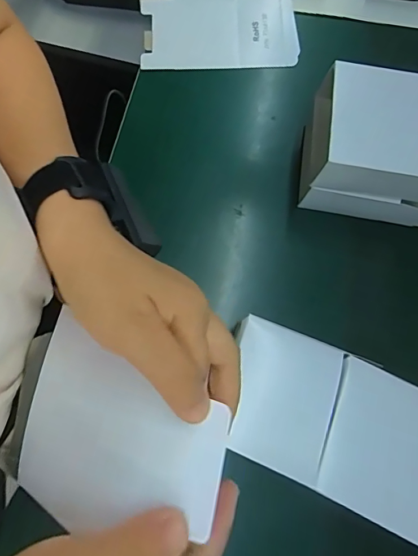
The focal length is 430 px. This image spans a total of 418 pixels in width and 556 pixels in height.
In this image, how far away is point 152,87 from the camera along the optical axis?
0.482 metres

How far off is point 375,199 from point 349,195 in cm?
2.3

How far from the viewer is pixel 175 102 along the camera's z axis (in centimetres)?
48.2

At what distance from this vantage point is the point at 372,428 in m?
0.389

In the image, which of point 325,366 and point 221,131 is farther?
point 221,131

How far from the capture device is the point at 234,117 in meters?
0.482

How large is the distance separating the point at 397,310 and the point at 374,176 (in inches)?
10.57

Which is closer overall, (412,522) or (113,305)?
(113,305)

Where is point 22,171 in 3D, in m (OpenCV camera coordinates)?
(-0.109, -0.063, 0.235)

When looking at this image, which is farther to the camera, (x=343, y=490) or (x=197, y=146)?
(x=197, y=146)

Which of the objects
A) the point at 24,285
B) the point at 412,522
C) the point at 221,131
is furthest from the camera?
the point at 221,131

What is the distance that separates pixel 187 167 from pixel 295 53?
19.1cm

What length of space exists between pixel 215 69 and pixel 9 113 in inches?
12.44

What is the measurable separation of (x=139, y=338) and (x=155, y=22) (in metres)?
0.445

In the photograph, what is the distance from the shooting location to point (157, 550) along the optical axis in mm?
204

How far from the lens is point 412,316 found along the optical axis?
23.20 inches

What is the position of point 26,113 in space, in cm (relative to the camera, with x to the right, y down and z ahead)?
(-11.7, -10.6, 25.1)

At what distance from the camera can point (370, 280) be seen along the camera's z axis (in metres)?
0.594

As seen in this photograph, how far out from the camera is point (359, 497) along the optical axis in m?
0.374

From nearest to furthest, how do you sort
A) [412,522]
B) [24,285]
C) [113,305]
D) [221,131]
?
[113,305] < [24,285] < [412,522] < [221,131]

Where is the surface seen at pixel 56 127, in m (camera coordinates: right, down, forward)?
(-0.101, -0.101, 0.265)

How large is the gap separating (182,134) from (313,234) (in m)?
0.214

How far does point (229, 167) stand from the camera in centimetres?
49.2
